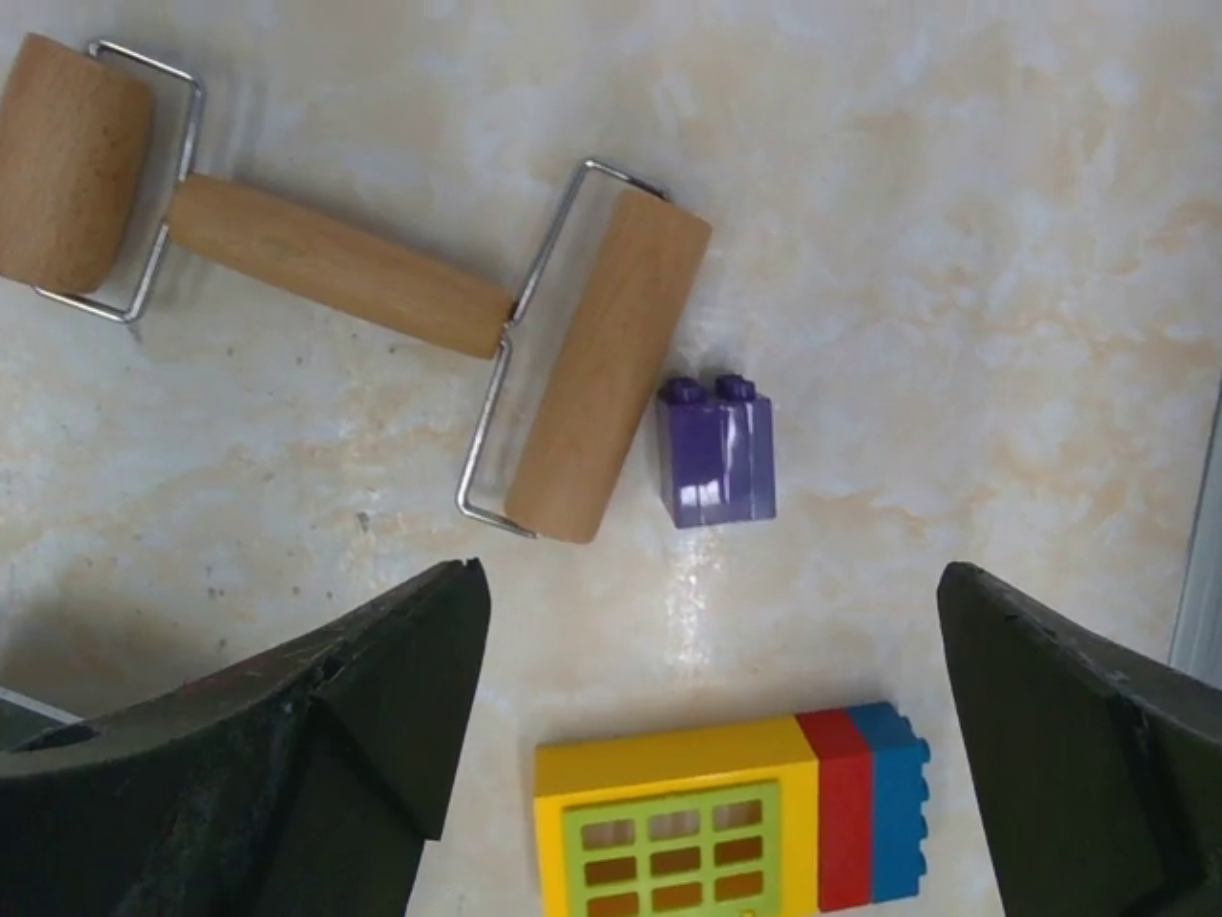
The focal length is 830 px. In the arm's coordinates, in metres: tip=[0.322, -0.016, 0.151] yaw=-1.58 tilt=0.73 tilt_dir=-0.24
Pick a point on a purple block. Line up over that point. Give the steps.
Purple block: at (718, 482)
Where the gripper would land: (632, 459)
Error right in the picture ≈ 0.024 m
Error up in the picture ≈ -0.004 m
Picture right, in the arm's axes = (cos(yaw), sin(yaw)) = (cos(-1.58), sin(-1.58)) = (-0.009, -1.000)
Picture up, in the arm's axes = (-sin(yaw), cos(yaw)) = (1.000, -0.009)
Move = error right × picture right + error up × picture up = 0.024 × (-0.009, -1.000) + (-0.004) × (1.000, -0.009) = (-0.004, -0.024) m
New position = tip + move = (0.322, -0.016) + (-0.004, -0.024) = (0.318, -0.040) m
Length of the move = √((-0.004)² + (-0.024)²) = 0.024 m
Lined up before moving (within 0.02 m)? 0.024 ≥ 0.02, so no
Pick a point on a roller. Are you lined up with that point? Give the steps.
Roller: at (67, 148)
Where the gripper would land: (632, 459)
Error right in the picture ≈ -0.144 m
Error up in the picture ≈ 0.088 m
Picture right, in the arm's axes = (cos(yaw), sin(yaw)) = (cos(-1.58), sin(-1.58)) = (-0.009, -1.000)
Picture up, in the arm's axes = (-sin(yaw), cos(yaw)) = (1.000, -0.009)
Move = error right × picture right + error up × picture up = -0.144 × (-0.009, -1.000) + 0.088 × (1.000, -0.009) = (0.089, 0.143) m
New position = tip + move = (0.322, -0.016) + (0.089, 0.143) = (0.411, 0.127) m
Length of the move = √(0.089² + 0.143²) = 0.168 m
Lined up (within 0.02 m)? 0.168 ≥ 0.02, so no
